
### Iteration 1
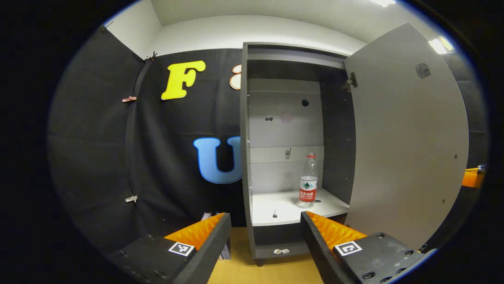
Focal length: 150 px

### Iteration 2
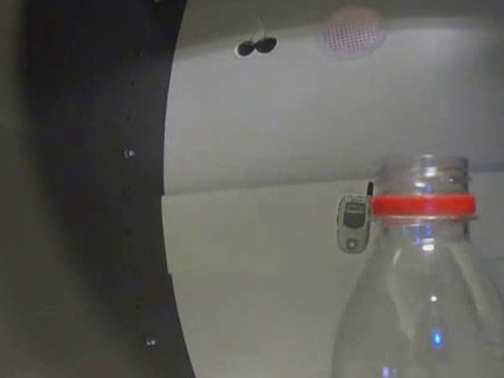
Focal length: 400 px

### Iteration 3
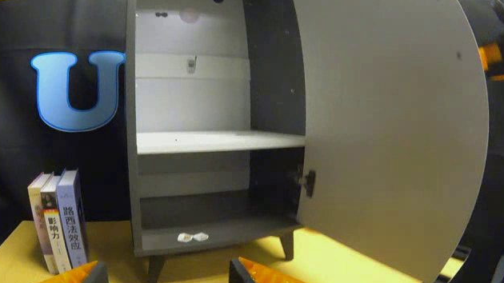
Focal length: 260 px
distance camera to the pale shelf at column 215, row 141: 44 centimeters
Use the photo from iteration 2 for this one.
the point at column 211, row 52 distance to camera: 35 centimeters
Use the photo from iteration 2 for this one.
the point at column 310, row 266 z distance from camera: 29 centimeters
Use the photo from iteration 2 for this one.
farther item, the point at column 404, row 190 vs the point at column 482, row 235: the point at column 482, row 235
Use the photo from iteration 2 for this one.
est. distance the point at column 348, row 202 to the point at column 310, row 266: 6 centimeters
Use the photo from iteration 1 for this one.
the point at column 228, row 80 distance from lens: 84 centimeters
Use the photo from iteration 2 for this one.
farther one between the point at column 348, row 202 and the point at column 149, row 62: the point at column 149, row 62
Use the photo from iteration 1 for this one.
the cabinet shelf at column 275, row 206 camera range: 49 centimeters
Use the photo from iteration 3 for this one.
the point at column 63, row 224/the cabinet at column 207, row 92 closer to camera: the point at column 63, row 224
